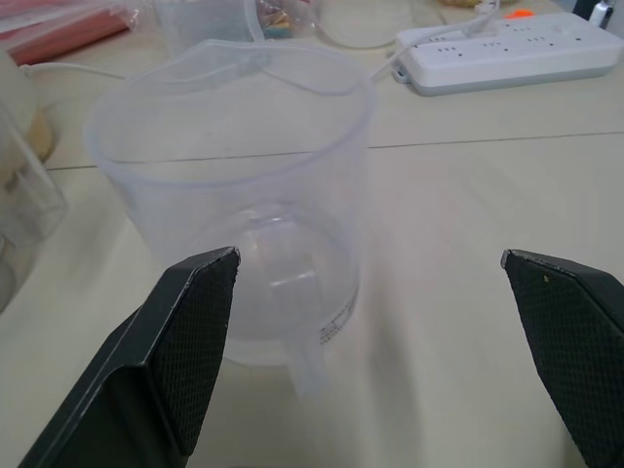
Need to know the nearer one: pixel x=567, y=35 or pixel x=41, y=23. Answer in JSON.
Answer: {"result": "pixel x=567, y=35"}
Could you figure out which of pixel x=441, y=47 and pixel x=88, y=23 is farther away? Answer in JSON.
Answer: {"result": "pixel x=88, y=23"}
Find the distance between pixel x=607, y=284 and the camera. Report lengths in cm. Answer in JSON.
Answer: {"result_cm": 6.9}
